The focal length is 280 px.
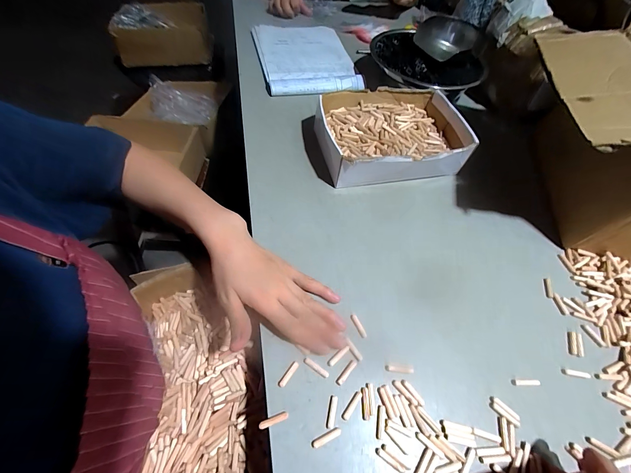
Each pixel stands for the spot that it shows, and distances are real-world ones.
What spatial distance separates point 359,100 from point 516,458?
0.538m

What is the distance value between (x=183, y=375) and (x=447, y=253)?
391 mm

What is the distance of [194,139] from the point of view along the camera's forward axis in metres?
0.817

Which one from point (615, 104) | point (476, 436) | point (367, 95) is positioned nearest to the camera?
point (476, 436)

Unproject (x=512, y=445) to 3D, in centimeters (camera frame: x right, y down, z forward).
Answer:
(19.8, 21.1, 28.2)

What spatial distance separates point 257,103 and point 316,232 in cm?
30.1

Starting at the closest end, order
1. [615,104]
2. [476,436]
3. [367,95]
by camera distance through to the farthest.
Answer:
[476,436]
[615,104]
[367,95]

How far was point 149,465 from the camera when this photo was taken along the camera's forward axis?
327 mm

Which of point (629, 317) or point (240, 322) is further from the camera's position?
point (629, 317)

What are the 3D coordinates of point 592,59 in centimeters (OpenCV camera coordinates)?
(37.9, -24.3, 38.4)

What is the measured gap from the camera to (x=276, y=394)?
11.48 inches

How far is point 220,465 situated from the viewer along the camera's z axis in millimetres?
328

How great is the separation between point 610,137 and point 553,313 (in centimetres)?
21.7

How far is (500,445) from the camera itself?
0.281 m

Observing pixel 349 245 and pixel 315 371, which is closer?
pixel 315 371

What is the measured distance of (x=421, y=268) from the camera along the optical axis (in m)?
0.393

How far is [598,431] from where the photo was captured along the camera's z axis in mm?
295

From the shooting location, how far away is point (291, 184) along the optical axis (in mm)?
456

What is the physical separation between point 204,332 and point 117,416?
0.550 ft

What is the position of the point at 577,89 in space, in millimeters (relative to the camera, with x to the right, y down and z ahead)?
(331, -186, 355)

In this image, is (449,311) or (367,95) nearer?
(449,311)

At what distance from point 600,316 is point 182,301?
1.914 ft

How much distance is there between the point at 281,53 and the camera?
65.5 centimetres
